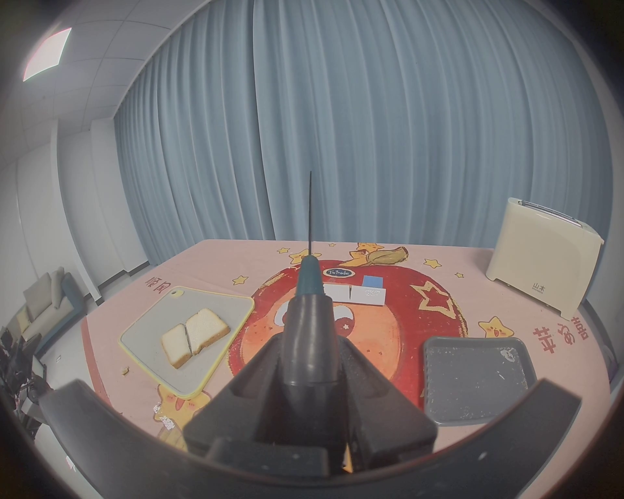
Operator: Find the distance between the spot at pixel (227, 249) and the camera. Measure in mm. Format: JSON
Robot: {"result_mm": 530}
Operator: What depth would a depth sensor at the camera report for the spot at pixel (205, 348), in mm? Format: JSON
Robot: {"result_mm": 197}
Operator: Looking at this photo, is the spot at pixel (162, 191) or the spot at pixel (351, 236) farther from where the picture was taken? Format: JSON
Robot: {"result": "spot at pixel (162, 191)"}
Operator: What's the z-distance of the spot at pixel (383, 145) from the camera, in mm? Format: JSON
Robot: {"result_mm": 704}
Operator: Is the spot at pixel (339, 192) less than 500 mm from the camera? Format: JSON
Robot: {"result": false}
